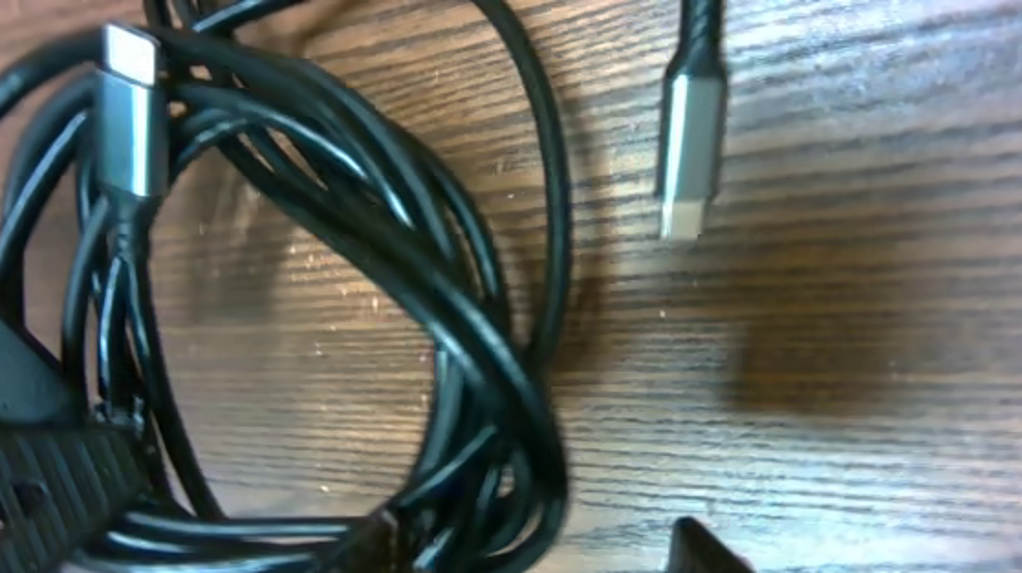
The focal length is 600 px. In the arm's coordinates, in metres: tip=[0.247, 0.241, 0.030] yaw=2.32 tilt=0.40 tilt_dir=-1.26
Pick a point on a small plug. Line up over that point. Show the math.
Small plug: pixel (687, 149)
Going straight down, the gripper lands at: (612, 440)
Gap right in the picture ≈ 0.013 m
Gap up in the picture ≈ 0.062 m
Picture right, in the arm's axes = (cos(yaw), sin(yaw)) = (cos(2.32), sin(2.32)) = (-0.681, 0.732)
Picture up, in the arm's axes = (-sin(yaw), cos(yaw)) = (-0.732, -0.681)
Move = gap right · picture right + gap up · picture up = 0.013 · (-0.681, 0.732) + 0.062 · (-0.732, -0.681) = (-0.054, -0.033) m
Target = tip + move = (0.247, 0.241) + (-0.054, -0.033) = (0.193, 0.208) m
Length of the move = √((-0.054)² + (-0.033)²) = 0.063 m
Lined up before the move (within 0.02 m)? 0.063 ≥ 0.02, so no
